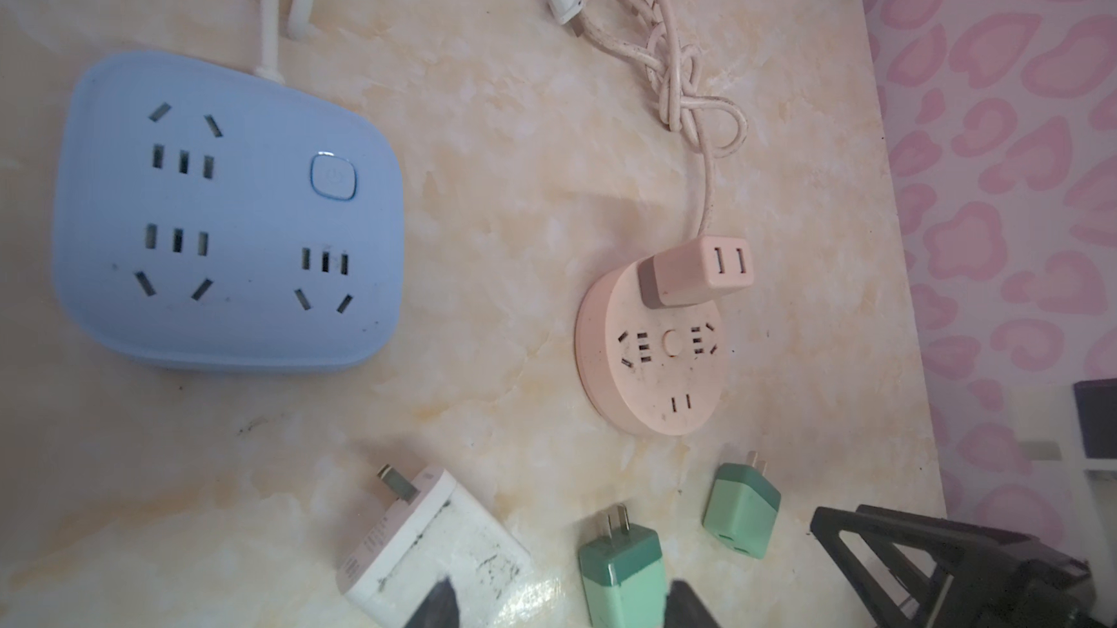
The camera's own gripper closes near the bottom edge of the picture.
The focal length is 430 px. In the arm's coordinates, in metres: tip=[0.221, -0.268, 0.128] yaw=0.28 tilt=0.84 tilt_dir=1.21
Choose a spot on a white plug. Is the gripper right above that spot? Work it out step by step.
White plug: at (425, 549)
Spot straight below the gripper: (433, 534)
Error right in the image ≈ -0.003 m
Error up in the image ≈ -0.005 m
Image right, in the arm's axes = (cos(yaw), sin(yaw)) = (cos(0.28), sin(0.28)) = (0.961, 0.276)
Image up, in the arm's axes = (-sin(yaw), cos(yaw)) = (-0.276, 0.961)
Move = error right * image right + error up * image up = -0.003 * (0.961, 0.276) + (-0.005) * (-0.276, 0.961) = (-0.002, -0.006) m
New position = tip + move = (0.221, -0.268) + (-0.002, -0.006) = (0.219, -0.274) m
Length of the move = sqrt((-0.002)^2 + (-0.006)^2) = 0.006 m
Lined up (within 0.02 m)? 0.006 < 0.02, so yes
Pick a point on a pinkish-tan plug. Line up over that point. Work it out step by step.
Pinkish-tan plug: at (699, 271)
Spot straight below the gripper: (433, 534)
Error right in the image ≈ 0.112 m
Error up in the image ≈ 0.108 m
Image right, in the arm's axes = (cos(yaw), sin(yaw)) = (cos(0.28), sin(0.28)) = (0.961, 0.276)
Image up, in the arm's axes = (-sin(yaw), cos(yaw)) = (-0.276, 0.961)
Move = error right * image right + error up * image up = 0.112 * (0.961, 0.276) + 0.108 * (-0.276, 0.961) = (0.078, 0.135) m
New position = tip + move = (0.221, -0.268) + (0.078, 0.135) = (0.299, -0.133) m
Length of the move = sqrt(0.078^2 + 0.135^2) = 0.156 m
Already lined up (within 0.02 m)? 0.156 >= 0.02, so no
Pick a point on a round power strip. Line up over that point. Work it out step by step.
Round power strip: at (652, 368)
Spot straight below the gripper: (433, 534)
Error right in the image ≈ 0.120 m
Error up in the image ≈ 0.070 m
Image right, in the arm's axes = (cos(yaw), sin(yaw)) = (cos(0.28), sin(0.28)) = (0.961, 0.276)
Image up, in the arm's axes = (-sin(yaw), cos(yaw)) = (-0.276, 0.961)
Move = error right * image right + error up * image up = 0.120 * (0.961, 0.276) + 0.070 * (-0.276, 0.961) = (0.096, 0.100) m
New position = tip + move = (0.221, -0.268) + (0.096, 0.100) = (0.317, -0.168) m
Length of the move = sqrt(0.096^2 + 0.100^2) = 0.139 m
Already lined up (within 0.02 m)? 0.139 >= 0.02, so no
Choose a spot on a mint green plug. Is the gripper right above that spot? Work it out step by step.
Mint green plug: at (622, 586)
Spot straight below the gripper: (433, 534)
Error right in the image ≈ 0.098 m
Error up in the image ≈ -0.035 m
Image right, in the arm's axes = (cos(yaw), sin(yaw)) = (cos(0.28), sin(0.28)) = (0.961, 0.276)
Image up, in the arm's axes = (-sin(yaw), cos(yaw)) = (-0.276, 0.961)
Move = error right * image right + error up * image up = 0.098 * (0.961, 0.276) + (-0.035) * (-0.276, 0.961) = (0.104, -0.007) m
New position = tip + move = (0.221, -0.268) + (0.104, -0.007) = (0.325, -0.275) m
Length of the move = sqrt(0.104^2 + (-0.007)^2) = 0.104 m
Lined up (within 0.02 m)? 0.104 >= 0.02, so no
